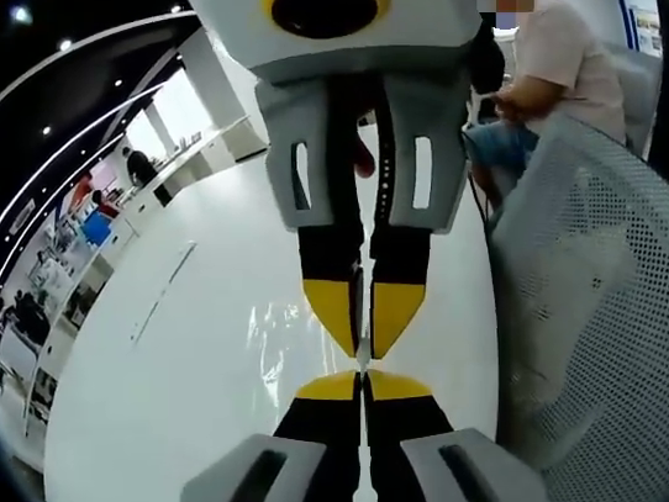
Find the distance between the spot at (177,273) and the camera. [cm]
50.1 cm
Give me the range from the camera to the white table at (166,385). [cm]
28.3 cm
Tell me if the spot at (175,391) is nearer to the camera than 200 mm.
nope
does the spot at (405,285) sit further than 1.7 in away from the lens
yep
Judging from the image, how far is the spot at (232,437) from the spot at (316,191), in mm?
260 mm
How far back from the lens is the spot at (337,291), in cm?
11.2 cm
